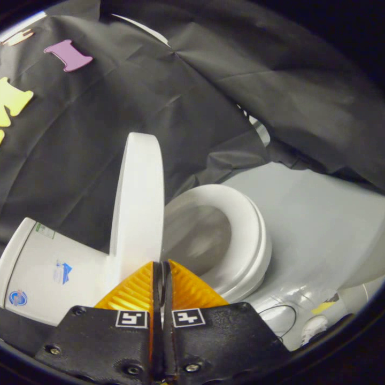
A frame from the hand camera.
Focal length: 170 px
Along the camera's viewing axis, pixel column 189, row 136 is 895 millimeters out.
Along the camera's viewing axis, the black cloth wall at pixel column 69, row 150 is 665 millimeters out.
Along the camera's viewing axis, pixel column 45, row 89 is 429 millimeters out.
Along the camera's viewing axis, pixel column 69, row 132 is 623 millimeters out.
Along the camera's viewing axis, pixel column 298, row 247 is 542 millimeters out.
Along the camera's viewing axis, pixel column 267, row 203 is 803 millimeters out.
